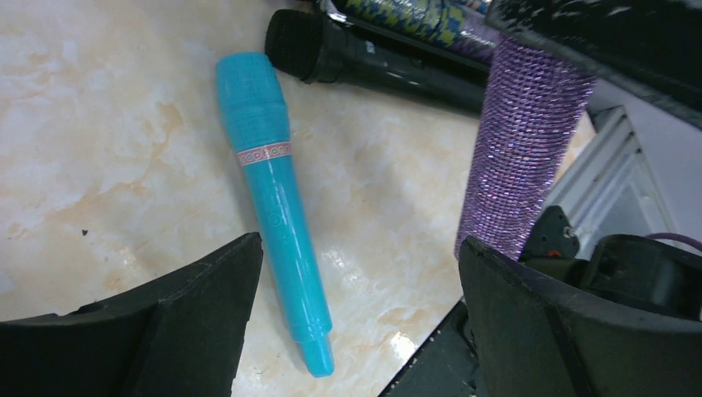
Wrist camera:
> What depth would a depth sensor at the camera report for the turquoise microphone seen at column 273, row 194? Measure in cm.
24.2 centimeters
> Is the point at column 331, row 34 less than 40 centimeters away from where the picture was taken? (yes/no)
Yes
> What is the range offset of the point at column 449, row 56 behind the point at column 298, row 36? Measure in cm.
7.0 centimeters
